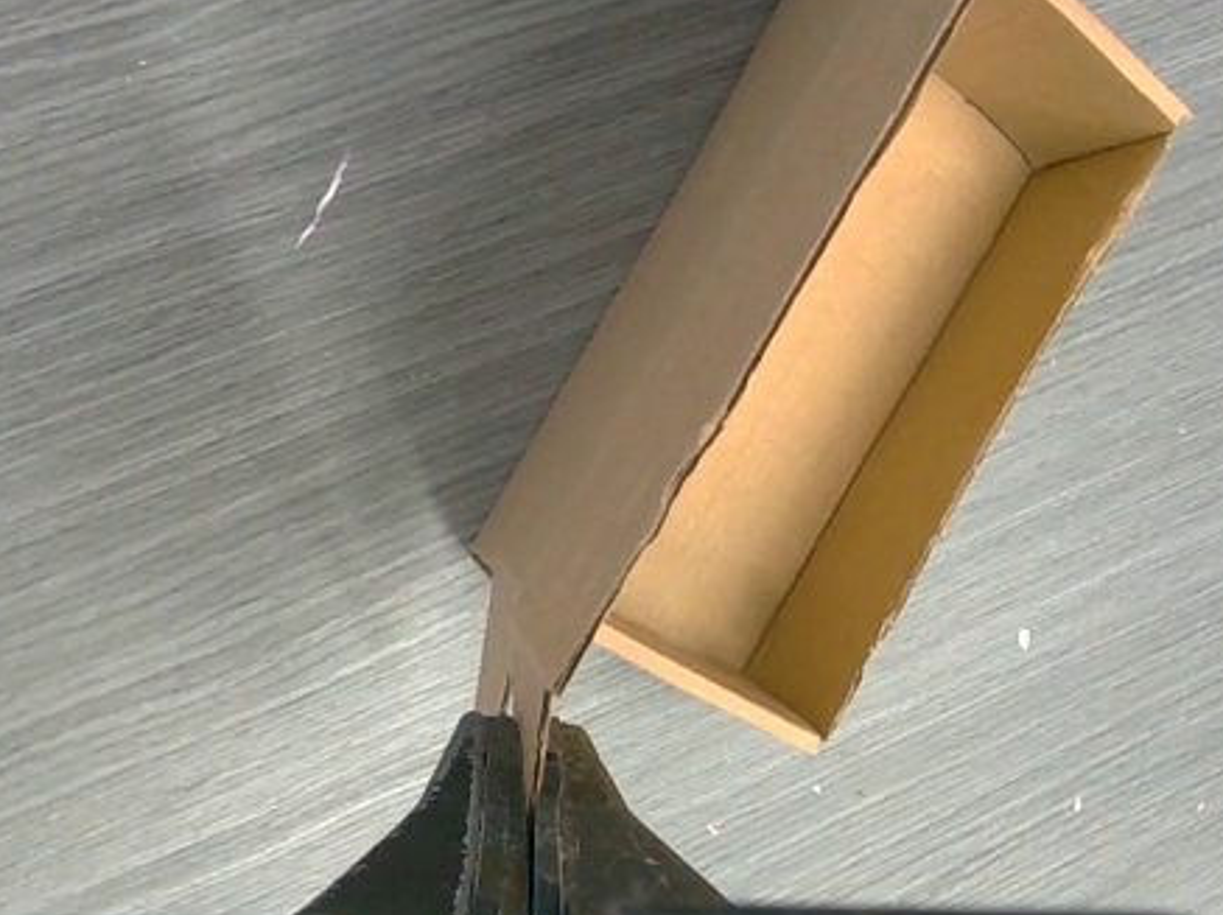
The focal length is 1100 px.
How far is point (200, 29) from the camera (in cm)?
25.4
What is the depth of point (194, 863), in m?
0.289
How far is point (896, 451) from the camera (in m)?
0.294
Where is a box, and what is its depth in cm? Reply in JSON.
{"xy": [936, 141], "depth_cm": 29.1}
